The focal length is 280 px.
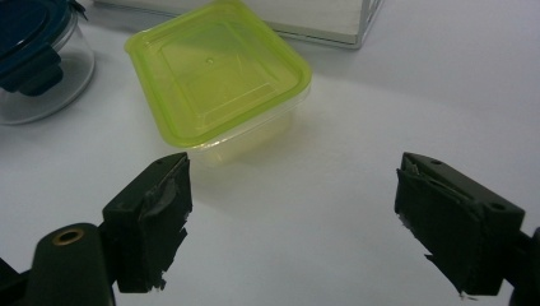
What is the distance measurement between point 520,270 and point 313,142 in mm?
162

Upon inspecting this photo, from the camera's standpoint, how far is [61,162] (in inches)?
9.62

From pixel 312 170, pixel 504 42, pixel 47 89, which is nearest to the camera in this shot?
pixel 312 170

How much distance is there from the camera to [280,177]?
0.206m

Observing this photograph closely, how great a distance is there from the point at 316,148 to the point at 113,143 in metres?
0.180

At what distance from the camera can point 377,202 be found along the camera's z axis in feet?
0.608

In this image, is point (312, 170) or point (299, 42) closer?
point (312, 170)

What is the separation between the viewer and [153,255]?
7.0cm

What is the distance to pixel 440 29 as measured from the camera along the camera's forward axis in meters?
0.267

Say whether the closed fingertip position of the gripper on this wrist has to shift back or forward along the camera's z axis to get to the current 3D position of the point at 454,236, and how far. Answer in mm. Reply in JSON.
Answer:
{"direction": "back", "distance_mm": 42}

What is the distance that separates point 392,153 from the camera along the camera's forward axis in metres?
0.203

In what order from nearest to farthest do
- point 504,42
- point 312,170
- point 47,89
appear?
point 312,170
point 504,42
point 47,89

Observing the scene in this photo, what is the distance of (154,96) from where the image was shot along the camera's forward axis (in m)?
0.202

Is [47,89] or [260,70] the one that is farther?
[47,89]

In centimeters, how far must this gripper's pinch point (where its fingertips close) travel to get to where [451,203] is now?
5.7

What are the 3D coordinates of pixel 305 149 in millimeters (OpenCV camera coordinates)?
(28, -2, 215)

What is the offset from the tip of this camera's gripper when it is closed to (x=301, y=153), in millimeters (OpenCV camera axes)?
(16, -6, 102)

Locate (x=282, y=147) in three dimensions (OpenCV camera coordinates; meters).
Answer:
(0.010, -0.004, 0.220)

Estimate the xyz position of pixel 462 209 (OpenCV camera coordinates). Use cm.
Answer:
(4.7, 1.4, 6.7)

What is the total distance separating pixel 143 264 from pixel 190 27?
0.235 metres

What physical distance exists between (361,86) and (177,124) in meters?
0.158

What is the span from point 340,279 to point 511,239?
0.380 ft

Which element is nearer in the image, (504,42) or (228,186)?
(228,186)

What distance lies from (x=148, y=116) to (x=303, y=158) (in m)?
0.154

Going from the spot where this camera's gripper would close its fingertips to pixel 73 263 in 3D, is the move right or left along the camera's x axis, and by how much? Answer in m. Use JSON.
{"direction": "left", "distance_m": 0.048}

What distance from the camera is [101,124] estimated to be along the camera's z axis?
0.264m

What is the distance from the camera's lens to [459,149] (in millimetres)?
197
